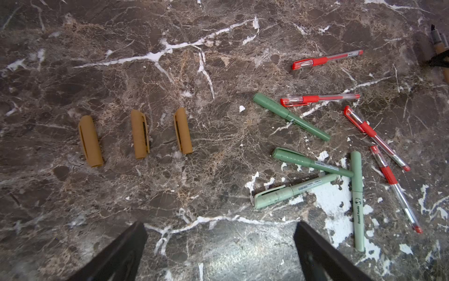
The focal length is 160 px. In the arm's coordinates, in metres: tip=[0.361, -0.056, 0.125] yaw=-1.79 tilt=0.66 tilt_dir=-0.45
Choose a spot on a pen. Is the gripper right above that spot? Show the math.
Pen: pixel (356, 119)
Spot straight below the gripper: (201, 198)
Error right in the image ~ 0.257 m
Error up in the image ~ 0.111 m
Image right, in the arm's axes = (cos(yaw), sin(yaw)) = (cos(-1.79), sin(-1.79)) = (-0.217, -0.976)
Image up, in the arm's axes = (-sin(yaw), cos(yaw)) = (0.976, -0.217)
Move = error right * image right + error up * image up = 0.257 * (-0.217, -0.976) + 0.111 * (0.976, -0.217) = (0.053, -0.275) m
Goal = tip + move = (0.361, -0.056) + (0.053, -0.275) = (0.414, -0.331) m
Length of the move = sqrt(0.053**2 + (-0.275)**2) = 0.280 m
Lined up (within 0.02 m)? 0.280 >= 0.02, so no
